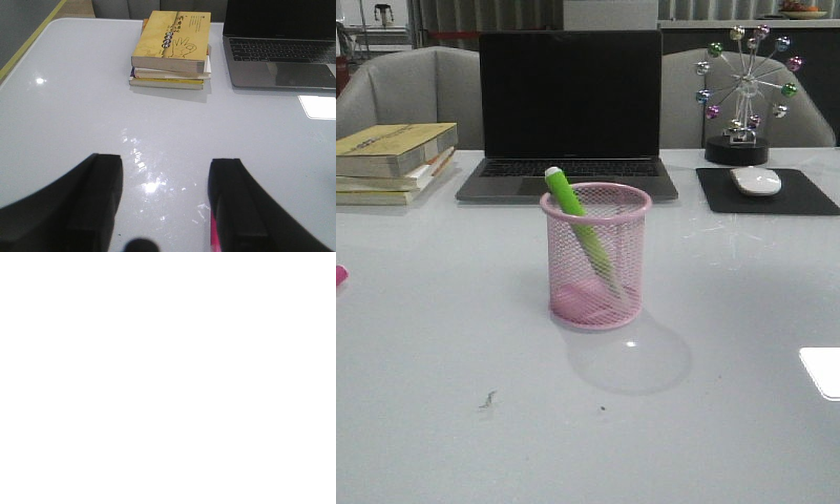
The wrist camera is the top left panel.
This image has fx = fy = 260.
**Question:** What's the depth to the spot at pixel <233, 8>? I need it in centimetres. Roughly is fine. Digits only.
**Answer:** 64

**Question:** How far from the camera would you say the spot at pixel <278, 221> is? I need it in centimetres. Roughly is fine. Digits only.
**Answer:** 8

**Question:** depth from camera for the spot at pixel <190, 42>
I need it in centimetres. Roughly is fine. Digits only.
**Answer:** 54

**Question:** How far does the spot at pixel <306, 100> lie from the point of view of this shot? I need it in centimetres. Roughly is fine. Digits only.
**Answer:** 51

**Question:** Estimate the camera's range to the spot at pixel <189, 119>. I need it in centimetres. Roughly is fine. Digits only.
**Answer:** 47

